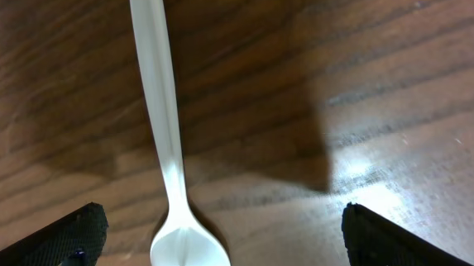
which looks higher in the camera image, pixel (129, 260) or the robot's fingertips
The robot's fingertips
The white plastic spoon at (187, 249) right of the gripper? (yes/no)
No
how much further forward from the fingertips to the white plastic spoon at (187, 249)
0.9 centimeters
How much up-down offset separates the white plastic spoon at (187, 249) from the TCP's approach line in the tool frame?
2.8 centimeters down
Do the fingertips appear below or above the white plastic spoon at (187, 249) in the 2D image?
Above
